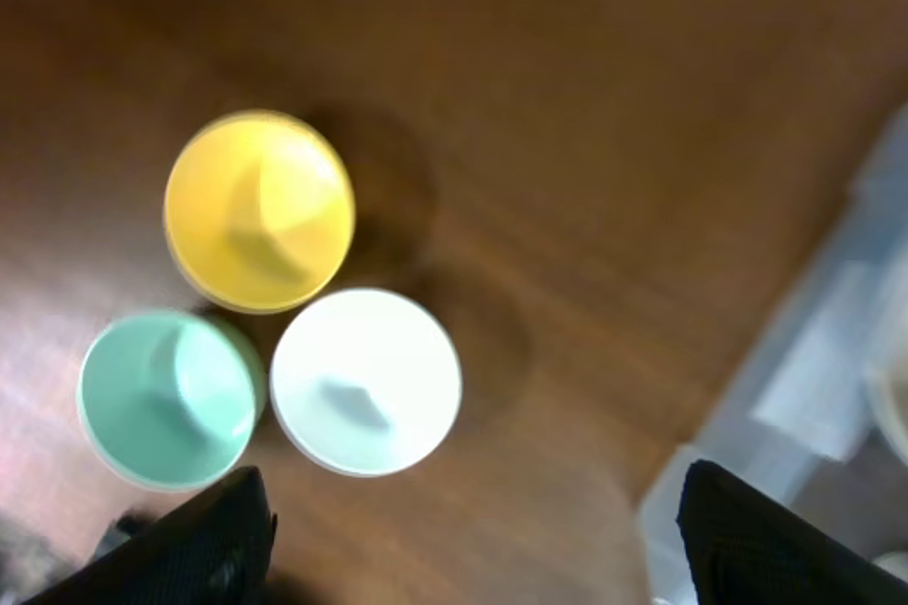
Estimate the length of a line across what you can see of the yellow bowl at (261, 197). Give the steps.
Physical span ≈ 12.3 cm
Opposite edges: (259, 111), (259, 312)
Span in pixels = 312 − 111 = 201 px
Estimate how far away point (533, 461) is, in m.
0.402
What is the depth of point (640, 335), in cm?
38.8
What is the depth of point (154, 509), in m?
0.421
